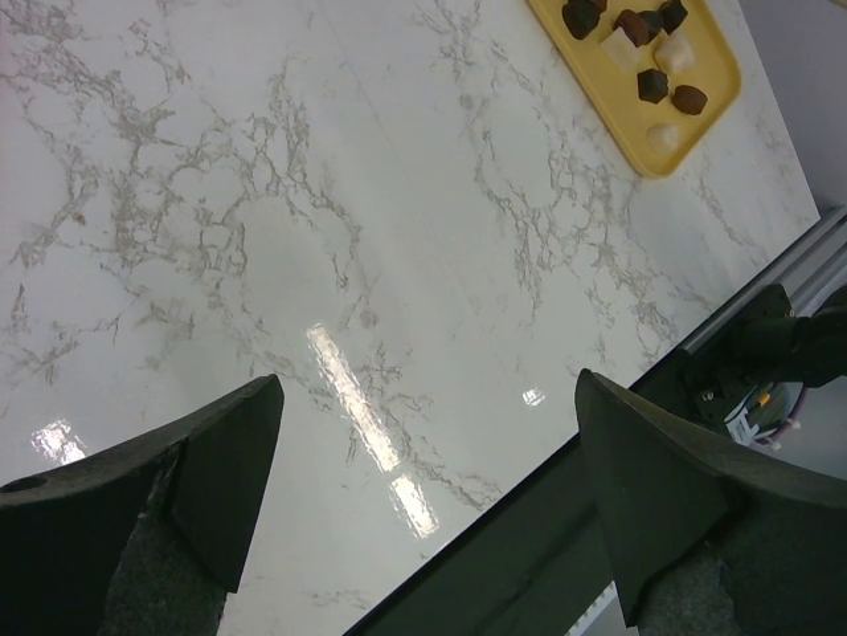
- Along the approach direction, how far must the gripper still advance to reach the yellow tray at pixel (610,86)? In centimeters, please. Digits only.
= 39.8
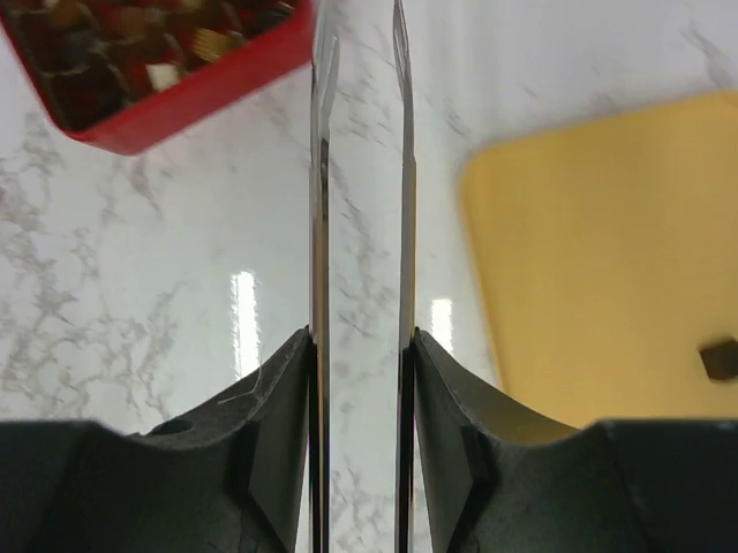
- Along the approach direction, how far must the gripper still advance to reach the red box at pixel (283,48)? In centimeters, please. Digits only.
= 22.1
